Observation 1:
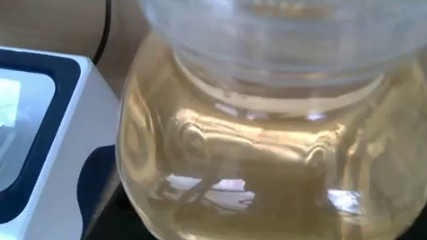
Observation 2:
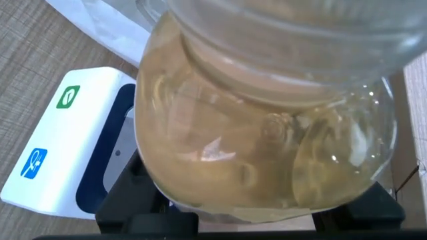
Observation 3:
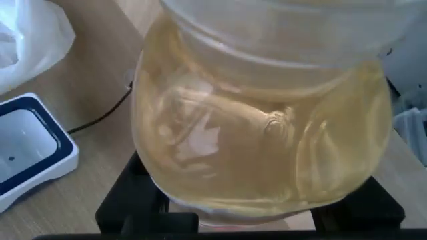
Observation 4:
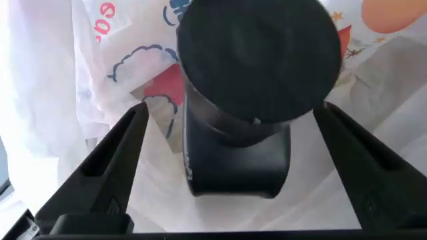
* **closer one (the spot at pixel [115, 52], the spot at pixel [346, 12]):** spot at pixel [346, 12]
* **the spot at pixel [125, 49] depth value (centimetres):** 17.4
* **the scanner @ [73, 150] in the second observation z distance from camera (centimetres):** 11.1
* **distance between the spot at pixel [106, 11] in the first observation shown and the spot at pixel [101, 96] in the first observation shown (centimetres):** 14.3
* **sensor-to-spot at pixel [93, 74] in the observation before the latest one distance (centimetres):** 36.6
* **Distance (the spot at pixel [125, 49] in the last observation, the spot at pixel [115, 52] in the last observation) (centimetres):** 0.8
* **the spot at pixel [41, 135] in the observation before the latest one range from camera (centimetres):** 23.4
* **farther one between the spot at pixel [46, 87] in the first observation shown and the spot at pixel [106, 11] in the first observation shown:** spot at pixel [106, 11] in the first observation shown
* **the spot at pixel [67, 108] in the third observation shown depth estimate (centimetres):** 31.9
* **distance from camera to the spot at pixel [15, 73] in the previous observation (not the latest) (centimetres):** 24.4
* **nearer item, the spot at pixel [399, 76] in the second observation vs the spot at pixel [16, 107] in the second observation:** spot at pixel [16, 107] in the second observation
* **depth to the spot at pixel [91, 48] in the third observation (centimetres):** 38.8
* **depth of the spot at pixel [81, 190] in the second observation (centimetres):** 11.1
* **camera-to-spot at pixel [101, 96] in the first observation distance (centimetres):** 15.7
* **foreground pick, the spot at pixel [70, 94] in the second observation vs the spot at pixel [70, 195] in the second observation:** spot at pixel [70, 195] in the second observation
